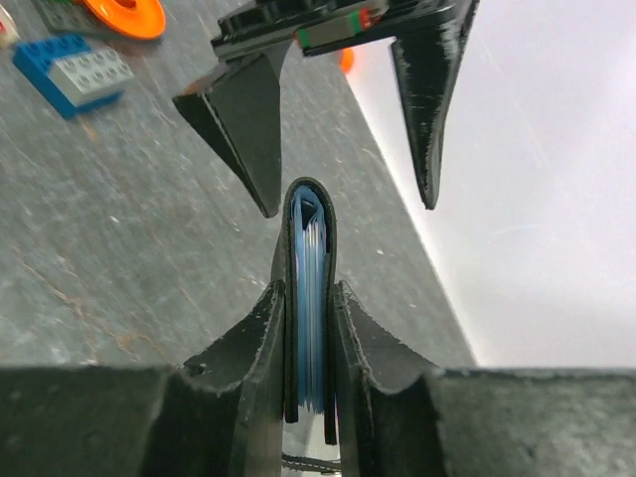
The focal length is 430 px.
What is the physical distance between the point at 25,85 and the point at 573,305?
2.474ft

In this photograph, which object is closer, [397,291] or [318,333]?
[318,333]

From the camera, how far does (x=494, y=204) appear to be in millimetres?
725

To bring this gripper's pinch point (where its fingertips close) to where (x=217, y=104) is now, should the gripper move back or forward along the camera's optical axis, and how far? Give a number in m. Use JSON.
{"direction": "forward", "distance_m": 0.059}

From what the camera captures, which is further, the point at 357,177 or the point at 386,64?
the point at 386,64

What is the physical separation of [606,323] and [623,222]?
15.4 cm

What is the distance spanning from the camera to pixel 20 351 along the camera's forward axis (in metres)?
0.282

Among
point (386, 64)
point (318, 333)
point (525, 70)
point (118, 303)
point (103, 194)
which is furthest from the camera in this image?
point (386, 64)

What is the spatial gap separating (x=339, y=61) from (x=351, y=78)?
0.131ft

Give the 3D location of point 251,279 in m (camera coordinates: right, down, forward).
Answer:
(-0.070, 0.044, 0.452)

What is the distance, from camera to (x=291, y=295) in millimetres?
131

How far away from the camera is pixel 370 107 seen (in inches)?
33.26

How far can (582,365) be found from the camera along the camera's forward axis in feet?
2.192

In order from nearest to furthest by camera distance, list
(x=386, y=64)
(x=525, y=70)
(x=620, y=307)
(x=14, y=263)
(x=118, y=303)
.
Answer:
(x=14, y=263), (x=118, y=303), (x=620, y=307), (x=525, y=70), (x=386, y=64)

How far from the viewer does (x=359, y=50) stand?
85.1 cm

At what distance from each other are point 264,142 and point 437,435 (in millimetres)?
223

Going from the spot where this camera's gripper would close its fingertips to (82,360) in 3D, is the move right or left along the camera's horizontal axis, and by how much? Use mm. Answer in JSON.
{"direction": "left", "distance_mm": 167}

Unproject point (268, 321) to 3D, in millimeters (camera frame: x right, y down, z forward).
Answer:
(-12, 20, 103)

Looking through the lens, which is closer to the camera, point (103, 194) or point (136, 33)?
point (103, 194)

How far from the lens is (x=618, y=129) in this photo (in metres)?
0.611

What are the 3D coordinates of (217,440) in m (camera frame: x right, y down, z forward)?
(-0.011, 0.023, 0.048)

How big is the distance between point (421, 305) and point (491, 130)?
1.028ft

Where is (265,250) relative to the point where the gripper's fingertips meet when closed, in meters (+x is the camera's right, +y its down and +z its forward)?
(-0.056, -0.003, 0.335)

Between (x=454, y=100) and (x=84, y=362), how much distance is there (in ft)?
2.240

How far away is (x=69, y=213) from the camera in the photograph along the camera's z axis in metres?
0.343

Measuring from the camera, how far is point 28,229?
31.7 centimetres

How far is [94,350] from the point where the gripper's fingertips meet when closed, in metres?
0.242
